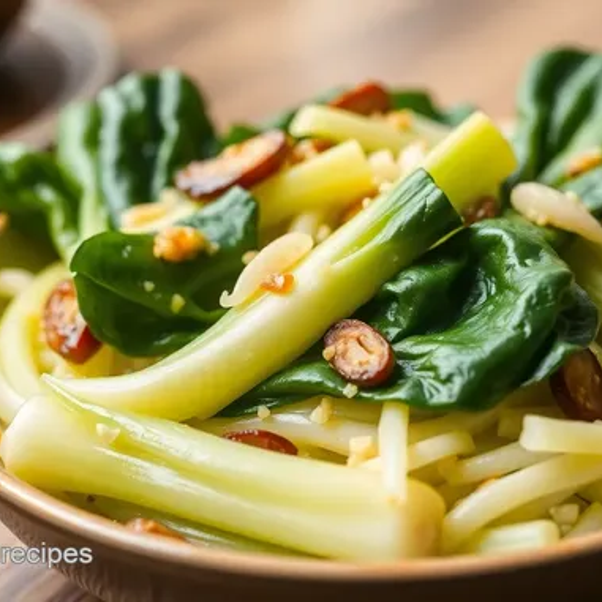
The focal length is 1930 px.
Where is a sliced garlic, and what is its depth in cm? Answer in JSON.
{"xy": [269, 266], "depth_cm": 34.0}
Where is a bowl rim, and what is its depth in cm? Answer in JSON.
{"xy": [334, 568], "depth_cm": 28.6}
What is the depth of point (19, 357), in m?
0.36
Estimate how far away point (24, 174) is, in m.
0.41
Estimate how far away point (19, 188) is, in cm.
40.4
